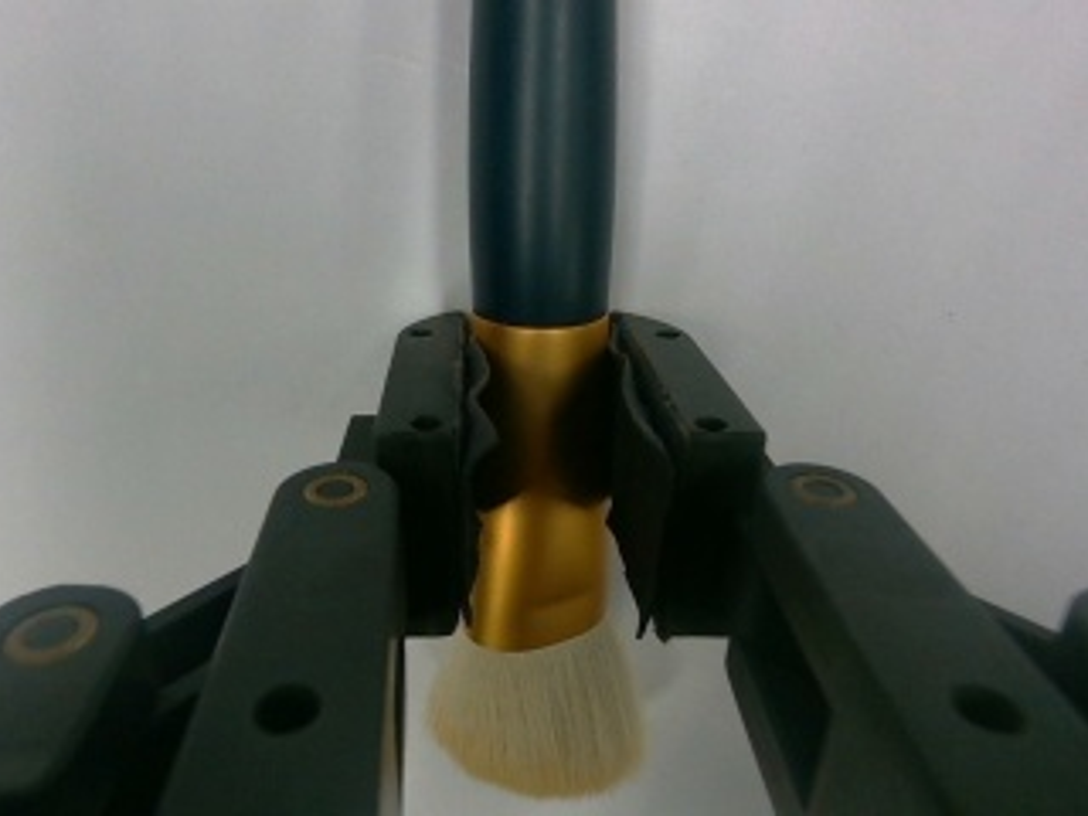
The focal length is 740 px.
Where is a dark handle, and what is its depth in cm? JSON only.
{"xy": [542, 154], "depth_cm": 7.9}
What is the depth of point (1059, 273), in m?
0.098
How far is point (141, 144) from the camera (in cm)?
9.3
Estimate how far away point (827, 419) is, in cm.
10.7
